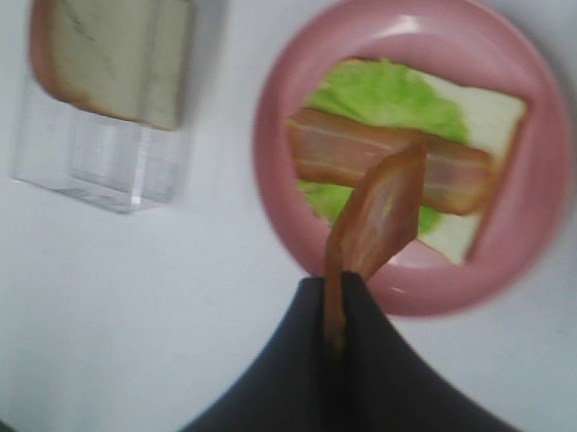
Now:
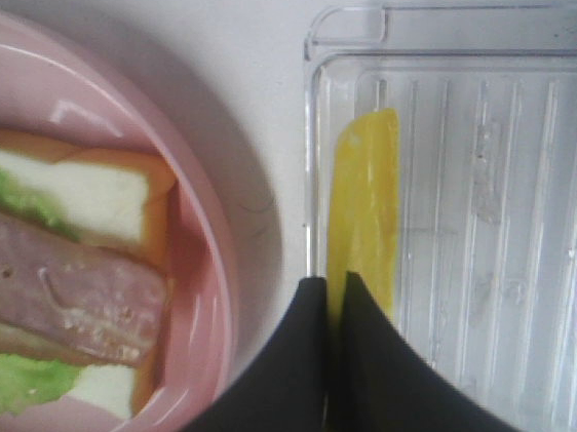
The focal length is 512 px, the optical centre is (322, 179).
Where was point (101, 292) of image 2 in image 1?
[477, 166]
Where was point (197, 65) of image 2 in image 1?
[562, 49]
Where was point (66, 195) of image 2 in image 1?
[466, 106]
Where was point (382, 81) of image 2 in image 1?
out of view
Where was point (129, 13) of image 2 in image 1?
[524, 16]
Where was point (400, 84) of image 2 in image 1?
out of view
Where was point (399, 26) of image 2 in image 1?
out of view
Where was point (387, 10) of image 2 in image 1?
out of view
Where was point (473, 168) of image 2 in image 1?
out of view
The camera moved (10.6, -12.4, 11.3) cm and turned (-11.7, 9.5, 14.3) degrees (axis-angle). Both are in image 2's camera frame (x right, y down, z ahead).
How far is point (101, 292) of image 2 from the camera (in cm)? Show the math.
Same point in image 1: (477, 166)
Lens distortion: small
With the camera's turn undone = (477, 166) rotated by (11.7, -9.5, -14.3) degrees = (371, 35)
Parallax in x = 371 − 101 = 270 px
Pixels from centre = 371 − 322 = 49 px
Depth = (focal length × move right − pixels from centre × move ahead) / parallax = (512 × 10.6 − 49 × 11.3) / 270 = (5427.2 − 553.7) / 270 = 4873.5 / 270 = 18.1 cm
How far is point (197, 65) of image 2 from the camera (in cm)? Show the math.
Same point in image 1: (562, 49)
Lens distortion: small
With the camera's turn undone = (562, 49) rotated by (11.7, -9.5, -14.3) degrees = (429, -106)
Parallax in x = 429 − 197 = 232 px
Pixels from centre = 429 − 322 = 107 px
Depth = (focal length × move right − pixels from centre × move ahead) / parallax = (512 × 10.6 − 107 × 11.3) / 232 = (5427.2 − 1209.1) / 232 = 4218.1 / 232 = 18.2 cm
